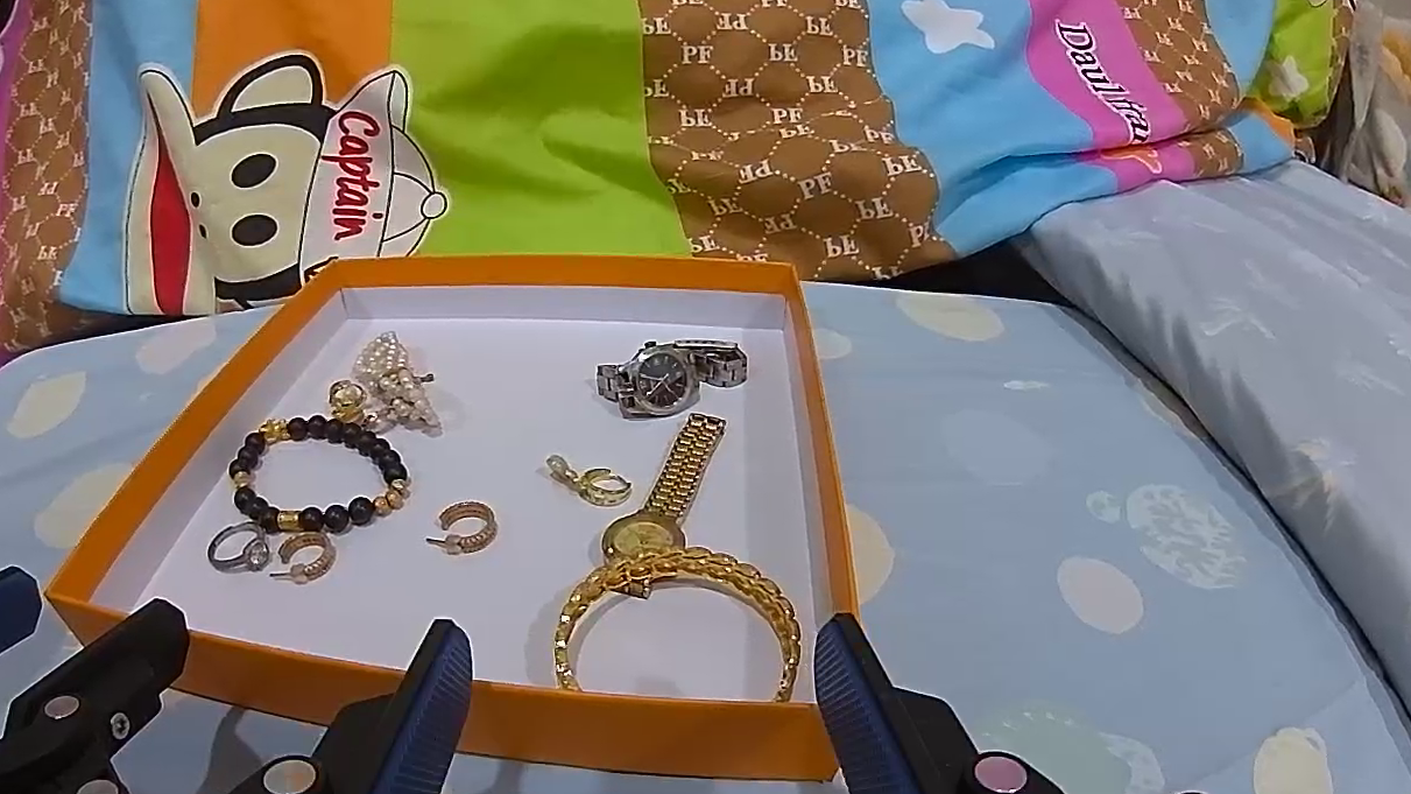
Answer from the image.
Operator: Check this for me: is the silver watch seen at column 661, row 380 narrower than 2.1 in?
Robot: yes
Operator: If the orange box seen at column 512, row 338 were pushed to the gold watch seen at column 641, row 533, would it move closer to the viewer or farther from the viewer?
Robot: closer
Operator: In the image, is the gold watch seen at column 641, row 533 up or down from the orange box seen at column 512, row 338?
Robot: down
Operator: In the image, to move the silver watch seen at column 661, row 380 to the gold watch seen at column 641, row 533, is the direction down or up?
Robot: down
